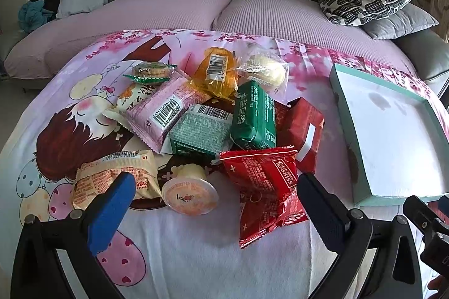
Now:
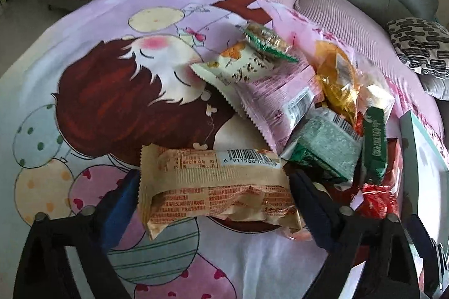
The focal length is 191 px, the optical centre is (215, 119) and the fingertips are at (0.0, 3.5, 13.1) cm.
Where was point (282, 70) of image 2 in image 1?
[155, 91]
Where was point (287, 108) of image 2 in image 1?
[153, 117]
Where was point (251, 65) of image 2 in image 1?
[140, 96]
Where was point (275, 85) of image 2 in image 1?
[142, 105]
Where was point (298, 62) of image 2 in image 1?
[169, 79]
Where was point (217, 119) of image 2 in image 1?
[123, 141]
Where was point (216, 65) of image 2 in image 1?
[116, 106]
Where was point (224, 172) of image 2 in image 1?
[100, 166]
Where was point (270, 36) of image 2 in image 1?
[148, 70]
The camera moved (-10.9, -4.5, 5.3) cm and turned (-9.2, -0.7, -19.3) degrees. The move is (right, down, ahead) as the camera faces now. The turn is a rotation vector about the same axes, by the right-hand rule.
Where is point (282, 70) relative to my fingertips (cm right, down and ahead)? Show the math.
Same point in image 1: (155, 91)
Lens distortion: too large to triangulate
Depth ≈ 15.8 cm
Right of the camera ≈ 6.0 cm
Down from the camera ≈ -4.4 cm
From the fingertips = (right, down, depth) - fingertips = (6.0, -4.4, 15.8) - (0.0, 3.5, 13.1) = (6.0, -7.9, 2.7) cm
Between the fingers? no
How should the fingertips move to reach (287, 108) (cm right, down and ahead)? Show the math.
Same point in image 1: (153, 117)
Lens distortion: small
Corrected for the turn = (153, 117) rotated by (9.2, 0.7, 19.3) degrees = (164, 66)
Disparity in x = 164 - 287 = -123 px
Pixels from centre = 164 - 215 = -51 px
Depth = (focal length · move right - pixels from centre · move ahead) / disparity = (191 · (-10.9) - (-51) · 5.3) / (-123) = (-2081.9 - (-270.3)) / (-123) = -1811.6 / (-123) = 14.7 cm
Right of the camera ≈ 5.9 cm
Down from the camera ≈ -0.9 cm
From the fingertips = (right, down, depth) - fingertips = (5.9, -0.9, 14.7) - (0.0, 3.5, 13.1) = (5.9, -4.4, 1.6) cm
Between the fingers? no
